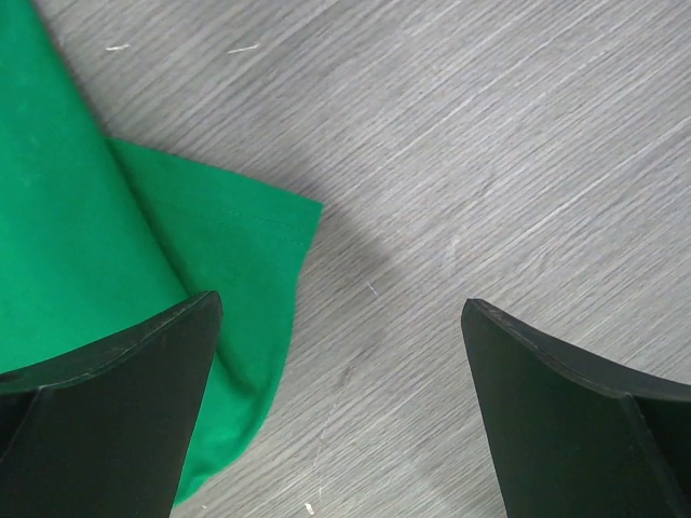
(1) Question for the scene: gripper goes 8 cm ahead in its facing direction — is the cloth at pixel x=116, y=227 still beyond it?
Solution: no
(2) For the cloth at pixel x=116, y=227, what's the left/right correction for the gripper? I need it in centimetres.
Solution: left: 9.3
